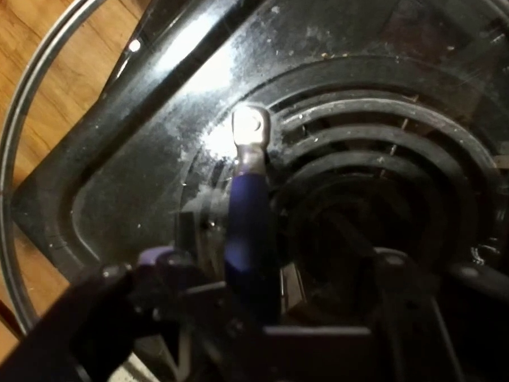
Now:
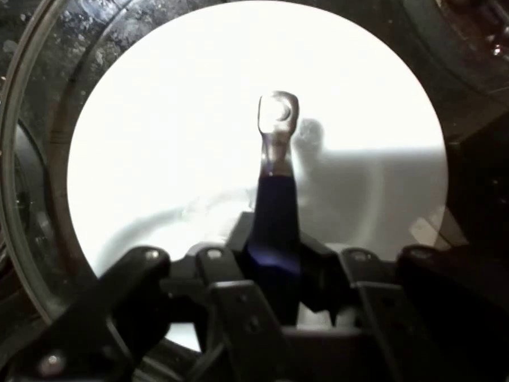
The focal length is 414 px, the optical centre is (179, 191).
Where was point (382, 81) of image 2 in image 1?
out of view
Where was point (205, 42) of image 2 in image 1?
out of view
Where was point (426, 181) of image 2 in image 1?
out of view
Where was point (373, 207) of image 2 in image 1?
out of view
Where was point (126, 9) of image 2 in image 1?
out of view
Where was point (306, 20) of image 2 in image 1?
out of view
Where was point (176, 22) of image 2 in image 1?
out of view
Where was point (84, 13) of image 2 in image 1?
out of view
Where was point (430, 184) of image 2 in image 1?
out of view
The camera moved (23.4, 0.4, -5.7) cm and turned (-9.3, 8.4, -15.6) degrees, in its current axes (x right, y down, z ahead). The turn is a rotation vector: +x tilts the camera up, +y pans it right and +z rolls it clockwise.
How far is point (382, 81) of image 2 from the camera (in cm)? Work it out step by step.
In image 1: out of view, so can't triangulate
Depth by eye ≈ 22.8 cm
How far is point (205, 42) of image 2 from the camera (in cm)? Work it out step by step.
In image 1: out of view, so can't triangulate
Depth by eye ≈ 23.1 cm
